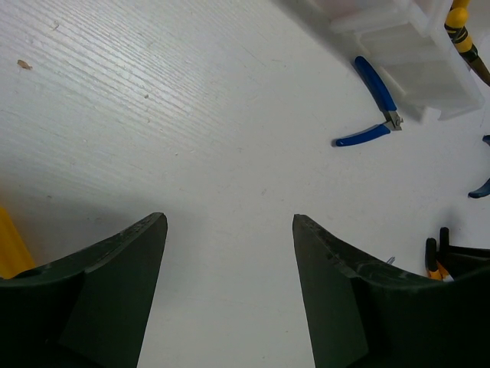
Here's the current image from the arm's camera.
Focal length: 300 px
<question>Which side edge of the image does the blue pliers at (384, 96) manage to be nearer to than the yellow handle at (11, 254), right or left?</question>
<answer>right</answer>
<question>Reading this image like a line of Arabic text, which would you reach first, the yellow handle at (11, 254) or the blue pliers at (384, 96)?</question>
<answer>the blue pliers</answer>
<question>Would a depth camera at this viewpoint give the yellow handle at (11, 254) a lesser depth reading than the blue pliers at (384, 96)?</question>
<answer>yes</answer>
